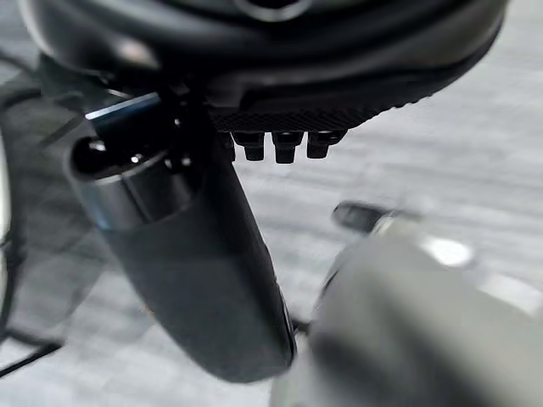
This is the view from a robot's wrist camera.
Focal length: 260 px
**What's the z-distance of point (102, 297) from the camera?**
About 67.9 centimeters

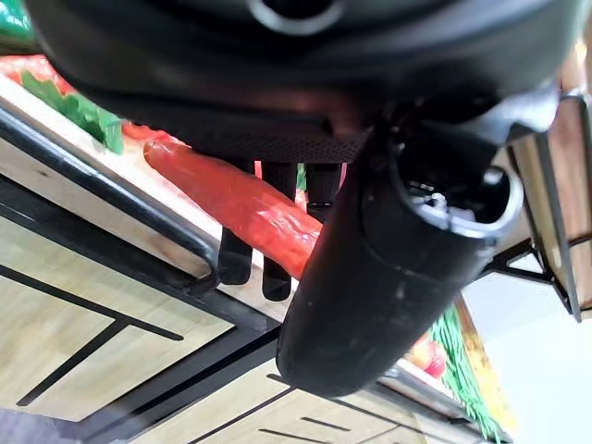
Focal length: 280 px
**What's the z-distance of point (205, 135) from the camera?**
About 8.1 centimeters

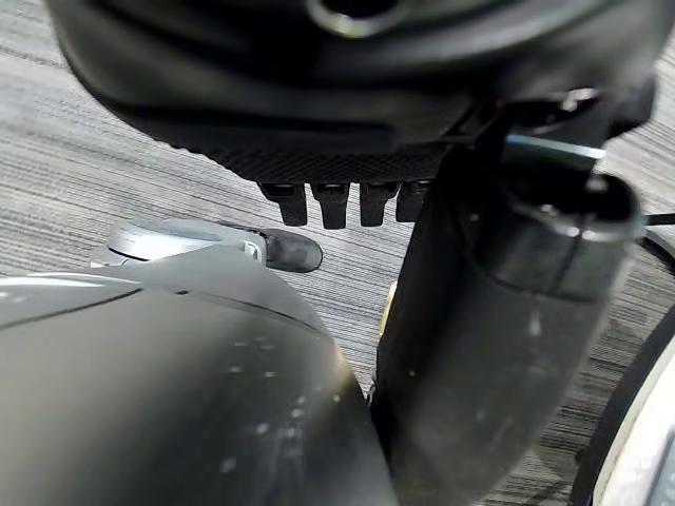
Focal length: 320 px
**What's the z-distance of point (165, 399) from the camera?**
About 6.3 centimeters

